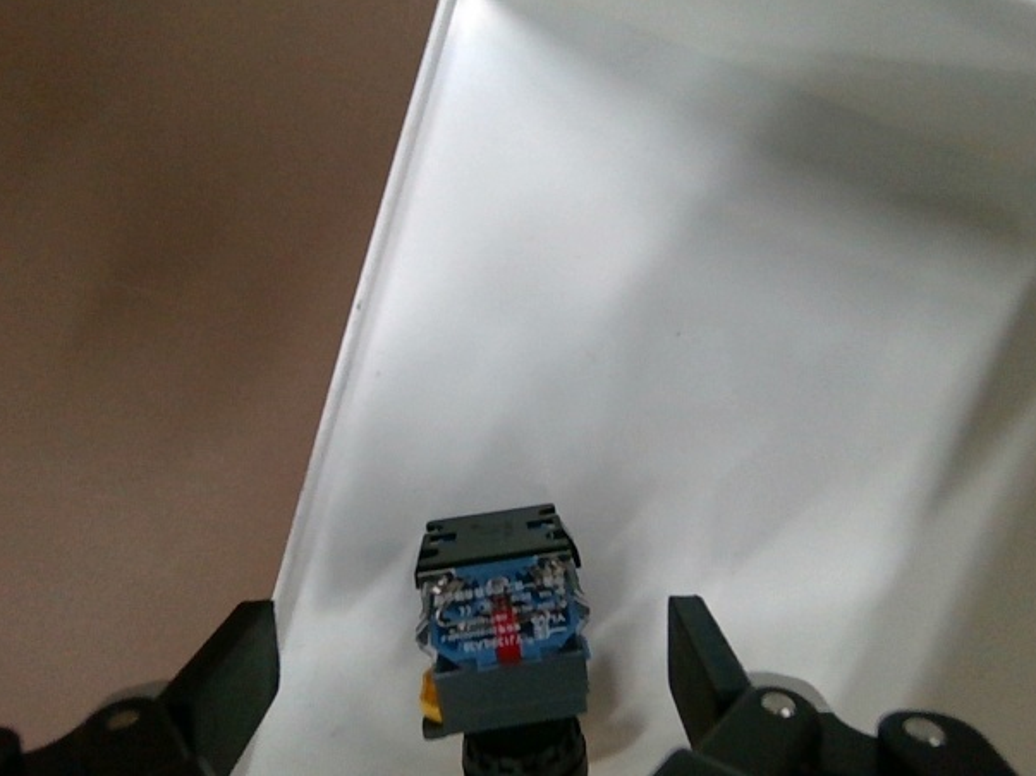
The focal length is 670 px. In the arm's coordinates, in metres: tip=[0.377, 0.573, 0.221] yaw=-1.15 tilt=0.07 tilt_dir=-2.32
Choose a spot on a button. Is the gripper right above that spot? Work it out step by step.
Button: pixel (497, 620)
Spot straight below the gripper: (472, 608)
Offset right in the image ~ 0.006 m
Offset up in the image ~ 0.004 m
Image right, in the arm's axes = (cos(yaw), sin(yaw)) = (cos(-1.15), sin(-1.15)) = (0.408, -0.913)
Image up, in the arm's axes = (-sin(yaw), cos(yaw)) = (0.913, 0.408)
Move = offset right * image right + offset up * image up = 0.006 * (0.408, -0.913) + 0.004 * (0.913, 0.408) = (0.006, -0.004) m
New position = tip + move = (0.377, 0.573) + (0.006, -0.004) = (0.383, 0.569) m
Length of the move = sqrt(0.006**2 + (-0.004)**2) = 0.007 m
Lined up (within 0.02 m)? 0.007 < 0.02, so yes
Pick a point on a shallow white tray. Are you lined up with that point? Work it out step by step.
Shallow white tray: pixel (701, 296)
Spot straight below the gripper: (472, 608)
Offset right in the image ~ 0.061 m
Offset up in the image ~ 0.075 m
Image right, in the arm's axes = (cos(yaw), sin(yaw)) = (cos(-1.15), sin(-1.15)) = (0.408, -0.913)
Image up, in the arm's axes = (-sin(yaw), cos(yaw)) = (0.913, 0.408)
Move = offset right * image right + offset up * image up = 0.061 * (0.408, -0.913) + 0.075 * (0.913, 0.408) = (0.093, -0.025) m
New position = tip + move = (0.377, 0.573) + (0.093, -0.025) = (0.470, 0.548) m
Length of the move = sqrt(0.093**2 + (-0.025)**2) = 0.096 m
Lined up (within 0.02 m)? 0.096 >= 0.02, so no
